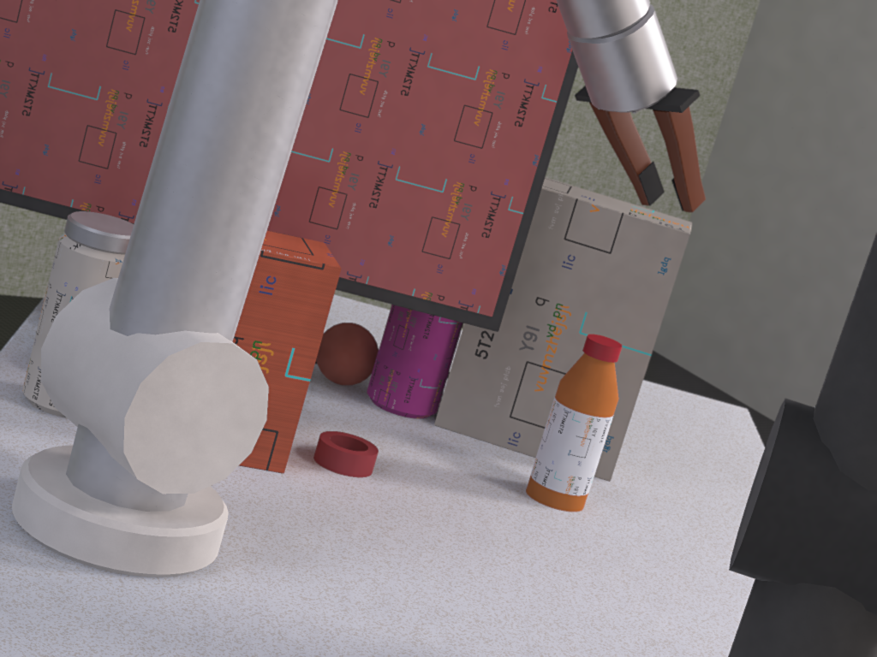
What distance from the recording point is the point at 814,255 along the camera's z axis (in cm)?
518.2

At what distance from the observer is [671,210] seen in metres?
5.484

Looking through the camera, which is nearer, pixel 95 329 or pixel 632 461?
pixel 95 329

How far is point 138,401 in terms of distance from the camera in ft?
4.273

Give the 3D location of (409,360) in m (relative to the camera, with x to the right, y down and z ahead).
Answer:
(-0.025, 0.028, 1.813)

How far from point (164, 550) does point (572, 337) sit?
55.6 centimetres

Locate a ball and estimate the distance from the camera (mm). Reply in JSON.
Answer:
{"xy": [347, 353], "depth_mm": 1840}

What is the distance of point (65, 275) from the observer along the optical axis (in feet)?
5.119

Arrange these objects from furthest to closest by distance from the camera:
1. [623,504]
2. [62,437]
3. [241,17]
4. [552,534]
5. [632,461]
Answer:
[632,461]
[623,504]
[552,534]
[62,437]
[241,17]

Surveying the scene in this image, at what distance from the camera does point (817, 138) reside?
5.200 meters

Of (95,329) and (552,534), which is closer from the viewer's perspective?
(95,329)

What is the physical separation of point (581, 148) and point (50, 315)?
3739mm

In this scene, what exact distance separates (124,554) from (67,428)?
0.846 ft

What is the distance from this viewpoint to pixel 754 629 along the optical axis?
1.249 metres

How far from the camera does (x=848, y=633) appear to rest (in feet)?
4.015

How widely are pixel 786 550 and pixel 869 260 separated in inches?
6.87

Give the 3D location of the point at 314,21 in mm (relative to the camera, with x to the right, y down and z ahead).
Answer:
(-77, -191, 1298)

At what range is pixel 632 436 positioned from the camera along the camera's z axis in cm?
197.5
